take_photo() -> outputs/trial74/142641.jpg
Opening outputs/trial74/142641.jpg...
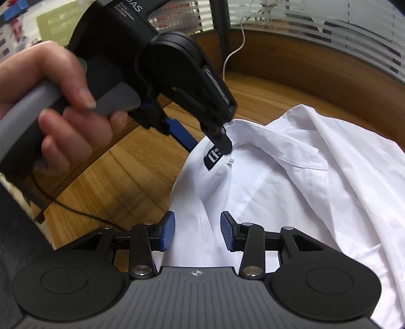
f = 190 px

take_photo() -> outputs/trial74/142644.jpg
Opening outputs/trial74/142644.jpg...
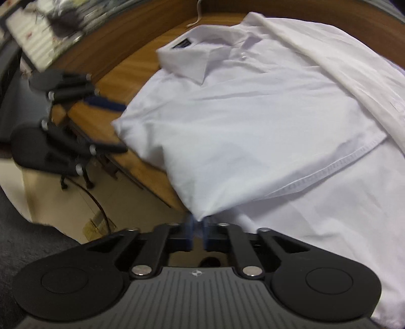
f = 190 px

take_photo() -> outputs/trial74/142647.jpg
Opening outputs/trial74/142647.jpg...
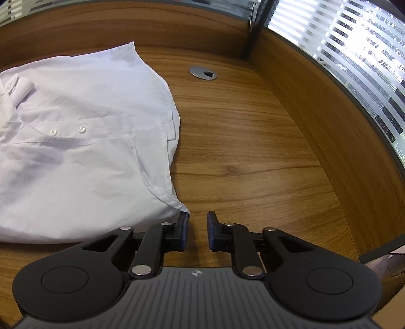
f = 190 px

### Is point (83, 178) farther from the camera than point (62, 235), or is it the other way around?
point (83, 178)

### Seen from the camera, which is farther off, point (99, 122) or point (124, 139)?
point (99, 122)

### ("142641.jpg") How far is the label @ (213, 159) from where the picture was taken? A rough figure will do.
22 centimetres

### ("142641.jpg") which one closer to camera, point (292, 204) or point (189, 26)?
point (292, 204)

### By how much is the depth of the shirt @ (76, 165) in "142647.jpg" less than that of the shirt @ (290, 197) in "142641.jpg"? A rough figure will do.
5 centimetres

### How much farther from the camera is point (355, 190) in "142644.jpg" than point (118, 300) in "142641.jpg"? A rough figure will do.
10 centimetres

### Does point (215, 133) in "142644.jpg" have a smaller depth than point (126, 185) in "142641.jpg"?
yes

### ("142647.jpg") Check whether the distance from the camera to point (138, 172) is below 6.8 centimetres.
no

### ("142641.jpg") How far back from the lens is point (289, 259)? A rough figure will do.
6 centimetres

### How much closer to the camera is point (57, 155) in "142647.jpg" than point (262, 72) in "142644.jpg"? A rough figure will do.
9 centimetres

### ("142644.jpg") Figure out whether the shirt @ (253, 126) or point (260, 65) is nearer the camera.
the shirt @ (253, 126)

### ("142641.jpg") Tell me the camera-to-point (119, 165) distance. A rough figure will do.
31 centimetres

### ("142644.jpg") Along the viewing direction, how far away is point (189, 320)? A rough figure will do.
4 centimetres

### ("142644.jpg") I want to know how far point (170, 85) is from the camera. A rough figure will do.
28 centimetres

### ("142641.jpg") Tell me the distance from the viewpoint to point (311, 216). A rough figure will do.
19 centimetres

